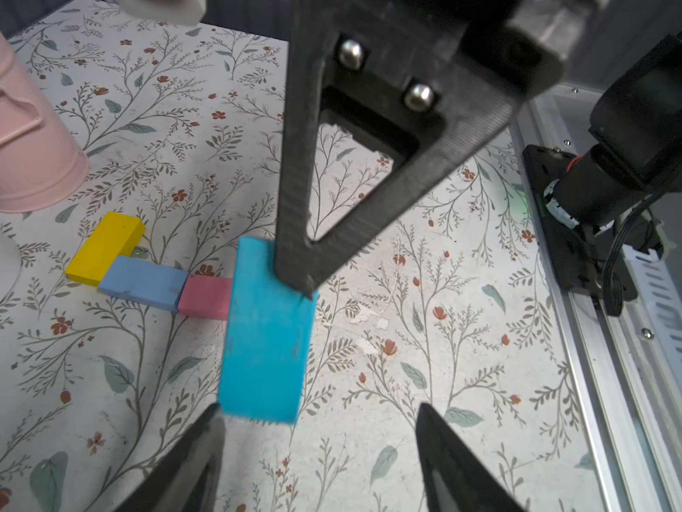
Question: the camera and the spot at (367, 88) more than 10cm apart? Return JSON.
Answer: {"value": false}

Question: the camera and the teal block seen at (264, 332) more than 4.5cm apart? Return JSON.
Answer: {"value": true}

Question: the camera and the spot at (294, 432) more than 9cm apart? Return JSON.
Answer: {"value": true}

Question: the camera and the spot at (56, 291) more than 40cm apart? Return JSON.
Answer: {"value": false}

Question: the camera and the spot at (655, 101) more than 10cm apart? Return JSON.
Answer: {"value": true}

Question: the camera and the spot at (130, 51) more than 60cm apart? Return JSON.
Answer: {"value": false}

